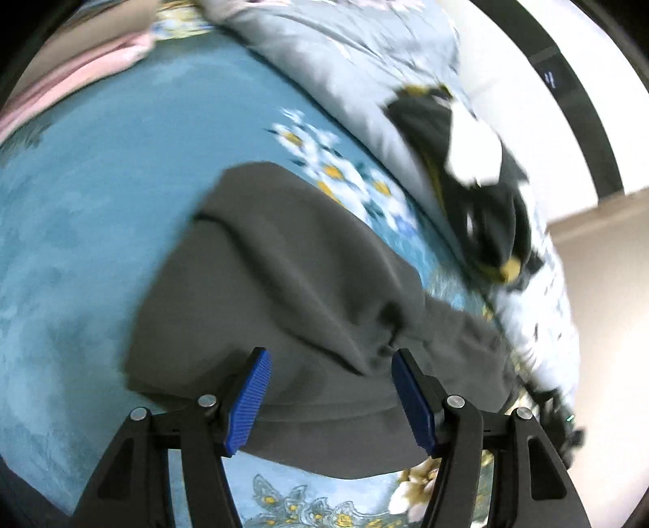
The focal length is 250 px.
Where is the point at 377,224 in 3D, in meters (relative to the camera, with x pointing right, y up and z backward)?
(0.057, 0.069, -0.283)

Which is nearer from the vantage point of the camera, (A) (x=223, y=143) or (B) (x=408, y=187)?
(A) (x=223, y=143)

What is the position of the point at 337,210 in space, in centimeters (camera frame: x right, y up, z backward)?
(0.6, 5.0, -16.8)

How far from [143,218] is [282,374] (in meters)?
0.156

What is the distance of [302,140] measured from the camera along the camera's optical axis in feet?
0.830

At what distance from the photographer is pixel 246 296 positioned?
0.480ft

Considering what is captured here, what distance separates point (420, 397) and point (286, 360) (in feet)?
0.303

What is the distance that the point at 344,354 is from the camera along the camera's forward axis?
16.3cm

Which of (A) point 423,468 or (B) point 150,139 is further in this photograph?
(A) point 423,468

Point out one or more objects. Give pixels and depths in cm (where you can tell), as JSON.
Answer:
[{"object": "dark grey garment", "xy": [292, 293], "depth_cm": 15.3}, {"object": "teal flowered blanket", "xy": [102, 183]}, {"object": "pale grey quilt", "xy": [345, 69], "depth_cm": 25.5}]

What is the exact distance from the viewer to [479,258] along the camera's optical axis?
0.307 m

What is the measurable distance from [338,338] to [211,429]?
109 mm

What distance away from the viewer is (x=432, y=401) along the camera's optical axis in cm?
7.4

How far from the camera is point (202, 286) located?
136 mm

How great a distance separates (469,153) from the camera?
267 mm

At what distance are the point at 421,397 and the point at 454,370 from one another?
0.724ft

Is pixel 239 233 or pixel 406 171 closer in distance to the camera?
pixel 239 233

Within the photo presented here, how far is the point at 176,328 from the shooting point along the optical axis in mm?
123
